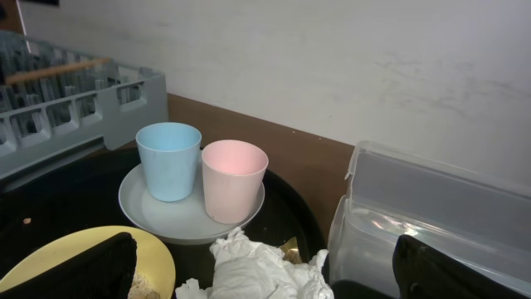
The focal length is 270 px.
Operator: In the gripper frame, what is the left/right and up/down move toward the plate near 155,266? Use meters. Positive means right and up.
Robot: -0.095, -0.121
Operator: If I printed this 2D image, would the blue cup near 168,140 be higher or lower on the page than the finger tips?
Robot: higher
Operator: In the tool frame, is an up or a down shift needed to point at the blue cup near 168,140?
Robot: down
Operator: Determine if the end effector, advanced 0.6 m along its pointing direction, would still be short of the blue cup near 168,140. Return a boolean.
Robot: false
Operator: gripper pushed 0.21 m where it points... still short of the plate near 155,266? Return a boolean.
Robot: false
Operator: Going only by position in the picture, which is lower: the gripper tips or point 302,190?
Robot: the gripper tips
